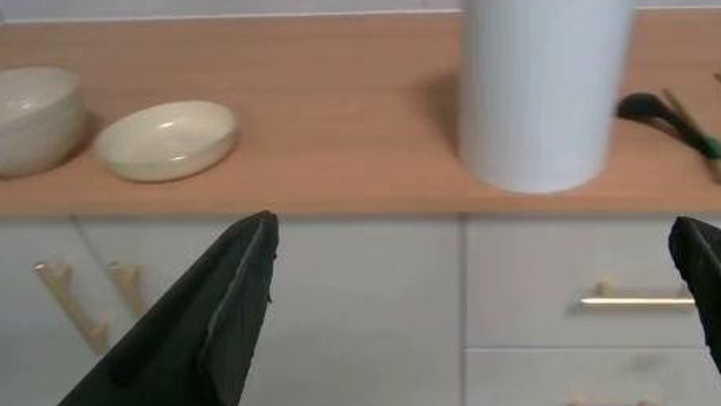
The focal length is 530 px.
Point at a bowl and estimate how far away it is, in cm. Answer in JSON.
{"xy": [172, 138], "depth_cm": 53.5}
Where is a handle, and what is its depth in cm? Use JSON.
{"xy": [126, 275], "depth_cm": 52.6}
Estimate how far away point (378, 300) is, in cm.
54.8
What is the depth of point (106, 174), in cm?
49.0
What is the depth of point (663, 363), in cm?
61.6
